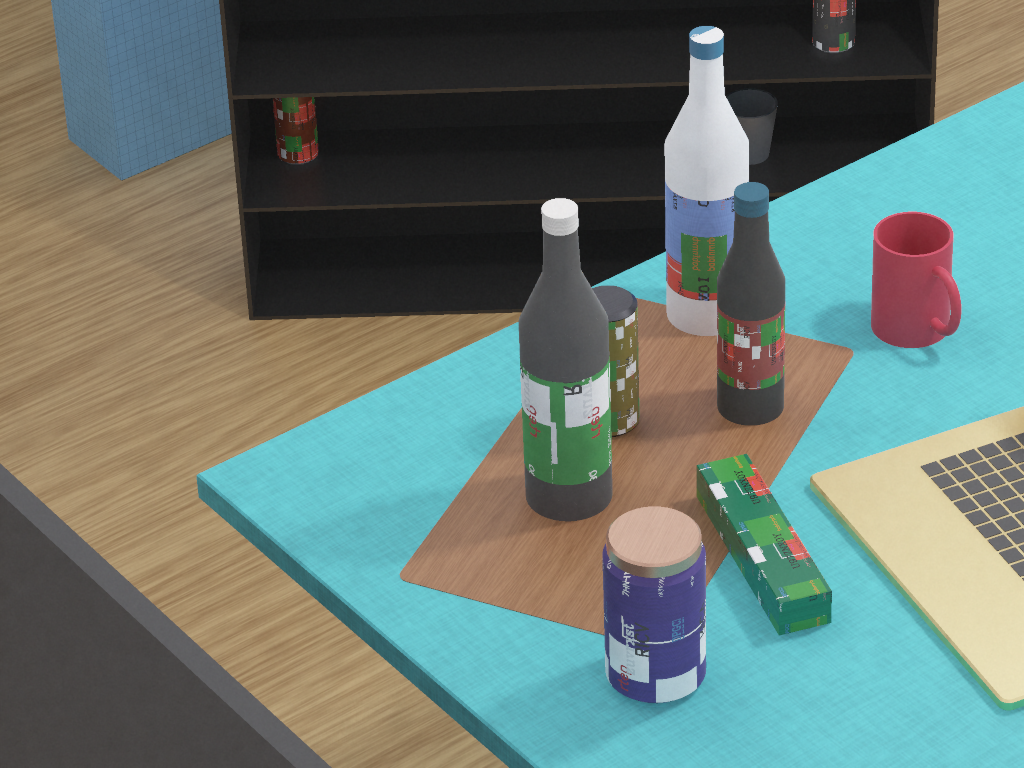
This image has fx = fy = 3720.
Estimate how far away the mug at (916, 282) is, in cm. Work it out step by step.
True span ≈ 12.3 cm
Edges: (916, 212), (916, 347)
Apparent span = 347 − 212 = 135 px
Distance from the camera = focal length × true span / apparent span = 3720 × 12.3 / 135 = 338.9 cm
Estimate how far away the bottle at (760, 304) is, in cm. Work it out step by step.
True span ≈ 5.8 cm
Edges: (717, 304), (784, 304)
Apparent span = 784 − 717 = 67 px
Distance from the camera = focal length × true span / apparent span = 3720 × 5.8 / 67 = 322.0 cm
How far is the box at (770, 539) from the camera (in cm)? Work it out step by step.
True span ≈ 5.5 cm
Edges: (735, 560), (791, 527)
Apparent span = √((791 − 735)² + (560 − 527)²) = 65 px
Distance from the camera = focal length × true span / apparent span = 3720 × 5.5 / 65 = 314.8 cm
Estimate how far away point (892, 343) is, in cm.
340.3
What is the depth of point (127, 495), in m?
4.493
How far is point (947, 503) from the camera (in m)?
3.198
